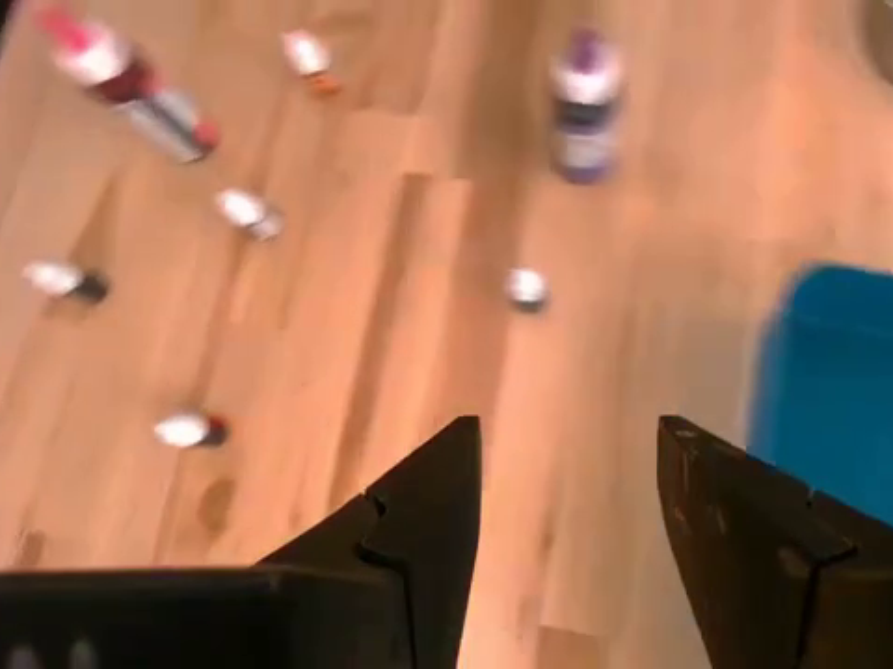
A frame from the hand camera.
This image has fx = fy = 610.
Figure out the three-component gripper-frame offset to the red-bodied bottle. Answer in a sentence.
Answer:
That's 23.0 centimeters to the left, 8.3 centimeters up and 24.5 centimeters forward.
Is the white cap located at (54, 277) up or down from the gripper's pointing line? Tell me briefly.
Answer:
You'd move down.
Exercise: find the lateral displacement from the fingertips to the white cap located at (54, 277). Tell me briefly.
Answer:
28.4 centimeters to the left, approximately.
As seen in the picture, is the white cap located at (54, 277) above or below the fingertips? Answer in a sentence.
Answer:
The white cap located at (54, 277) appears above the fingertips in the picture.
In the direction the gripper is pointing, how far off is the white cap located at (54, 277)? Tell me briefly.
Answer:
Approximately 24.6 centimeters.
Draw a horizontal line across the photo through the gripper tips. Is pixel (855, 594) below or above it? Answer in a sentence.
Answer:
In the photo, pixel (855, 594) is below the gripper tips.
